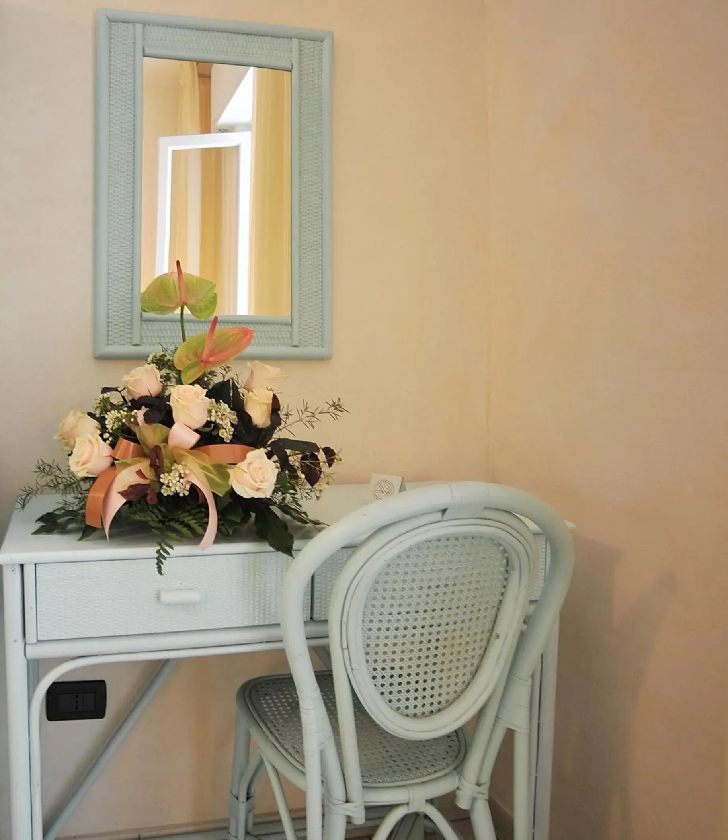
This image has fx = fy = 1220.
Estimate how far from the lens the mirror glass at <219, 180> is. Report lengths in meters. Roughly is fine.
Approximately 2.4 m.
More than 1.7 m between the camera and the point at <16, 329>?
Yes.
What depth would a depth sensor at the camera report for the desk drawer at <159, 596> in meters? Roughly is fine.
Approximately 1.9 m.
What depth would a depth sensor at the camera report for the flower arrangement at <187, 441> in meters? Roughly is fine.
Approximately 1.9 m.
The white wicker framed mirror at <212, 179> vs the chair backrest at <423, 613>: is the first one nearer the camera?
No.
